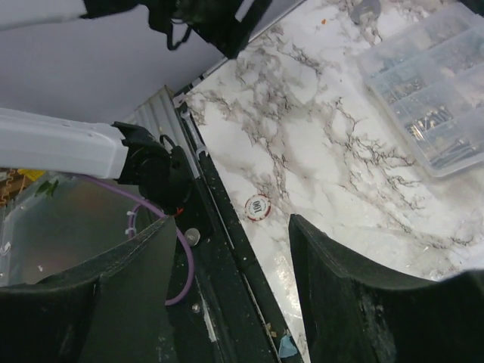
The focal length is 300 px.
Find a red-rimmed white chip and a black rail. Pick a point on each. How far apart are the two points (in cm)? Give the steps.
Red-rimmed white chip: at (256, 206), depth ≈ 42.3 cm
Black rail: at (227, 249), depth ≈ 42.0 cm
Gap in the image plane ≈ 7.4 cm
Depth gap = 42.3 − 42.0 = 0.3 cm
Straight-line distance = √(gap in the image plane² + depth gap²) = √(7.4² + 0.3²) = 7.4 cm
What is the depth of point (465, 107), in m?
0.344
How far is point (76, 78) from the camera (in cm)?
58.5
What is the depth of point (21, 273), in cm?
62.0
